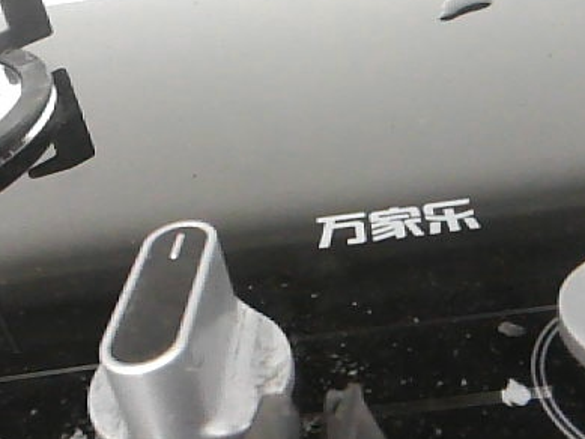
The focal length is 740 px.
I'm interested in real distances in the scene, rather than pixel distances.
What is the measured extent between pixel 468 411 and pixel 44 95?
0.776ft

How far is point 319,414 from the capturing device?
16.2 cm

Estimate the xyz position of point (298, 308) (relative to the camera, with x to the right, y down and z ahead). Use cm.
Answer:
(0.2, 2.4, 19.4)

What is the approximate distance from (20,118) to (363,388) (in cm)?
19.9

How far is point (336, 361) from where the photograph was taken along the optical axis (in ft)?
0.575

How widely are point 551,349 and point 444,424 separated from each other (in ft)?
0.108

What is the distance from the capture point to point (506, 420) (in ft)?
0.504

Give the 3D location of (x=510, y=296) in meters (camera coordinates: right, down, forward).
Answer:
(0.055, 0.020, 0.185)

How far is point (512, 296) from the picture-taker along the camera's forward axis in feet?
0.608

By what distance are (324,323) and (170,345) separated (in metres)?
0.068

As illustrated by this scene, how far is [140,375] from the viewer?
0.123 metres

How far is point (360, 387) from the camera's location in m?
0.167

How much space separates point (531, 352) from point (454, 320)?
2.0 centimetres

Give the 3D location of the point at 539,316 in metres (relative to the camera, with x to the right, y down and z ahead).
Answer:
(0.060, 0.023, 0.178)

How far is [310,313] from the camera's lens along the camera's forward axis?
0.191 m

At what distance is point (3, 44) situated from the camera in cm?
36.4

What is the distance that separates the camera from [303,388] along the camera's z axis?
17.0 centimetres
